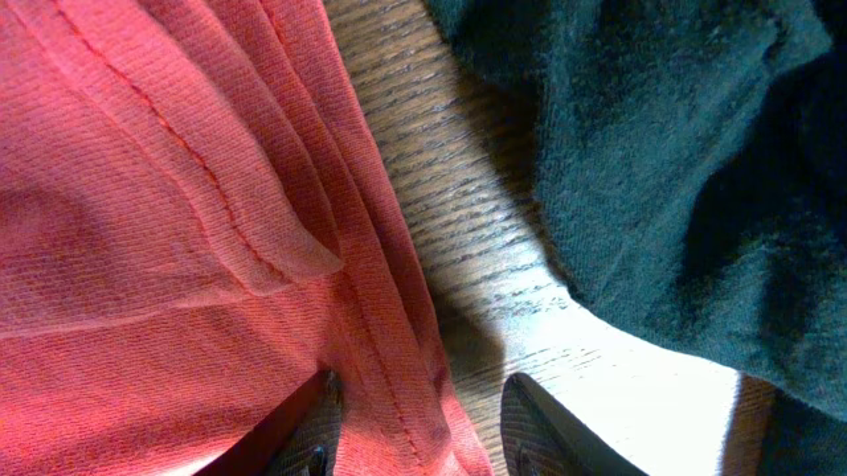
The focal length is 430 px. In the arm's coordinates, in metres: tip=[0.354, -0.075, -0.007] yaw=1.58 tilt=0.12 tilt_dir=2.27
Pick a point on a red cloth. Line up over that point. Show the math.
Red cloth: pixel (209, 270)
Where the gripper would land: (418, 394)
Gap right in the picture ≈ -0.039 m
Gap up in the picture ≈ 0.032 m
Picture right, in the arm's axes = (cos(yaw), sin(yaw)) = (cos(1.58), sin(1.58)) = (-0.009, 1.000)
Picture up, in the arm's axes = (-sin(yaw), cos(yaw)) = (-1.000, -0.009)
Move = gap right × picture right + gap up × picture up = -0.039 × (-0.009, 1.000) + 0.032 × (-1.000, -0.009) = (-0.032, -0.039) m
New position = tip + move = (0.354, -0.075) + (-0.032, -0.039) = (0.322, -0.114) m
Distance to move = √((-0.032)² + (-0.039)²) = 0.050 m
Already lined up (within 0.02 m)? 0.050 ≥ 0.02, so no
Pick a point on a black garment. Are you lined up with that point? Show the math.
Black garment: pixel (686, 90)
Where the gripper would land: (418, 394)
Gap right in the picture ≈ 0.040 m
Gap up in the picture ≈ 0.065 m
Picture right, in the arm's axes = (cos(yaw), sin(yaw)) = (cos(1.58), sin(1.58)) = (-0.009, 1.000)
Picture up, in the arm's axes = (-sin(yaw), cos(yaw)) = (-1.000, -0.009)
Move = gap right × picture right + gap up × picture up = 0.040 × (-0.009, 1.000) + 0.065 × (-1.000, -0.009) = (-0.065, 0.039) m
New position = tip + move = (0.354, -0.075) + (-0.065, 0.039) = (0.289, -0.036) m
Distance to move = √((-0.065)² + 0.039²) = 0.076 m
Lined up (within 0.02 m)? 0.076 ≥ 0.02, so no
